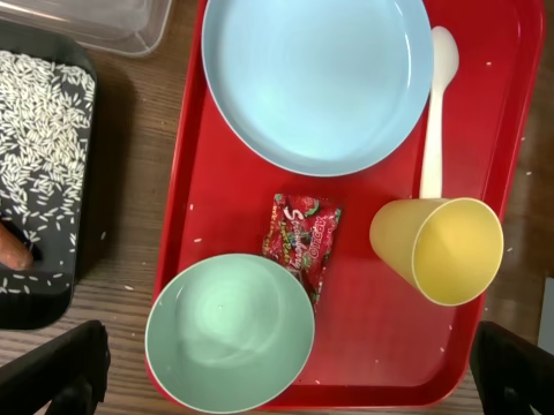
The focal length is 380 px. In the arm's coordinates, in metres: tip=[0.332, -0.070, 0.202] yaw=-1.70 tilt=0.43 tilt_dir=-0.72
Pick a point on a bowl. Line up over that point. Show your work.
Bowl: pixel (231, 322)
Spot straight below the gripper: (225, 224)
Gap right in the image ~ 0.003 m
Gap up in the image ~ -0.081 m
Image right, in the arm's axes = (cos(yaw), sin(yaw)) = (cos(-1.70), sin(-1.70)) = (-0.129, -0.992)
Image up, in the arm's axes = (-sin(yaw), cos(yaw)) = (0.992, -0.129)
Move = gap right * image right + gap up * image up = 0.003 * (-0.129, -0.992) + (-0.081) * (0.992, -0.129) = (-0.081, 0.007) m
Target = tip + move = (0.332, -0.070) + (-0.081, 0.007) = (0.251, -0.063) m
Distance to move = sqrt((-0.081)**2 + 0.007**2) = 0.081 m
Lined up before moving (within 0.02 m)? 0.081 >= 0.02, so no
